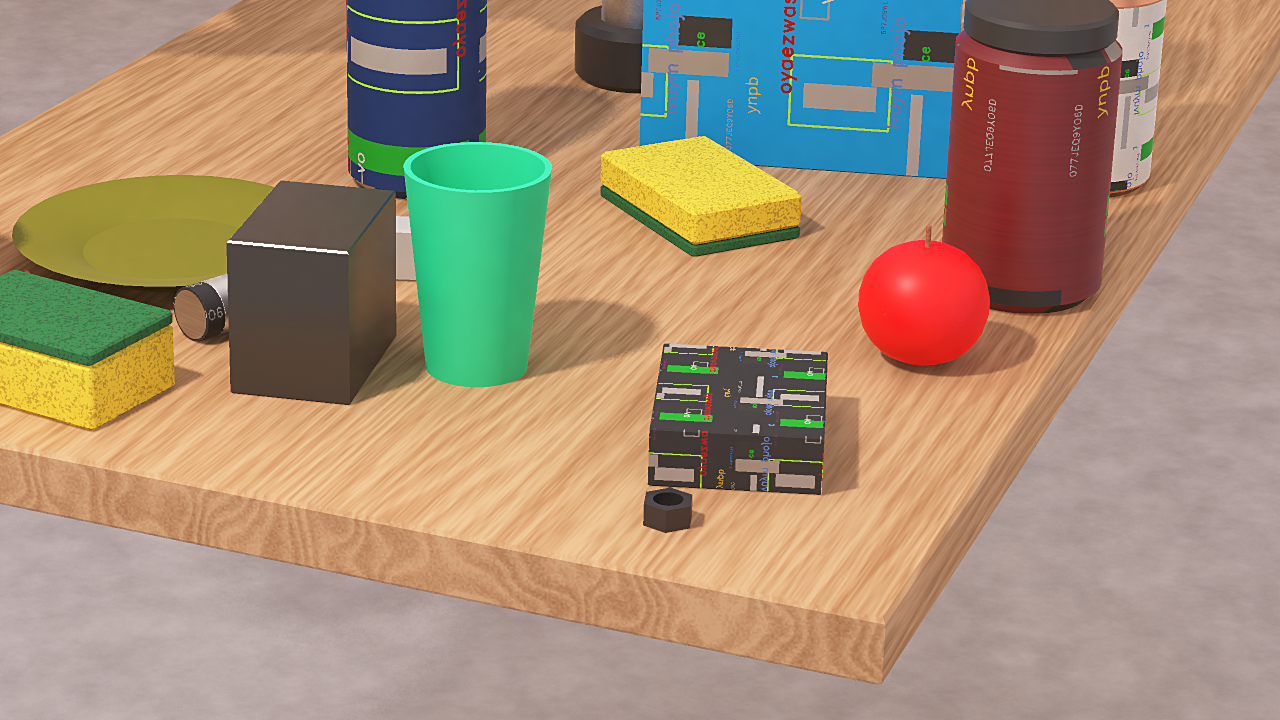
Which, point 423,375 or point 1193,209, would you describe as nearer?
point 423,375

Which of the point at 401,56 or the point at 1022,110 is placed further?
the point at 401,56

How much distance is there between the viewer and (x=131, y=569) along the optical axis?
2.861 metres

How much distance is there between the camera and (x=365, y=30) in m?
1.598

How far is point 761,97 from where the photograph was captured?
1.675m

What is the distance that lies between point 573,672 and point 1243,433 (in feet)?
2.809

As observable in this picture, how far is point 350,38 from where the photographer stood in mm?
1612

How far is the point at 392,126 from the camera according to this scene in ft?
5.281

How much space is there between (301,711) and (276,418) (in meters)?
1.291

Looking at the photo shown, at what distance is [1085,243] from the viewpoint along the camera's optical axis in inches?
59.00

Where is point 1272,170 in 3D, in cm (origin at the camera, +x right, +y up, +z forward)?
(79.1, 23.7, 393.7)

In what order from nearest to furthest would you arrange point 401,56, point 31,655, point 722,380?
point 722,380, point 401,56, point 31,655

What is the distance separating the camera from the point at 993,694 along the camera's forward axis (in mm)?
2690

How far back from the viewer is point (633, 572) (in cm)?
125.2

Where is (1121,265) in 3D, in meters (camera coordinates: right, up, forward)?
(0.241, 0.047, 1.572)

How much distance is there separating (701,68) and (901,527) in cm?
44.8

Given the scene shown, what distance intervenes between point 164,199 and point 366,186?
108 mm
